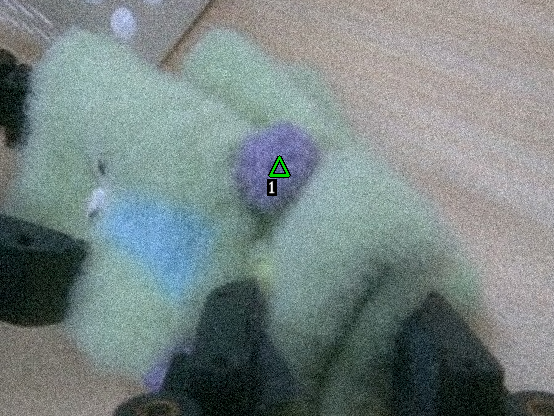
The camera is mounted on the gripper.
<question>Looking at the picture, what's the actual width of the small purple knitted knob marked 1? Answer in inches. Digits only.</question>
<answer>0.6</answer>
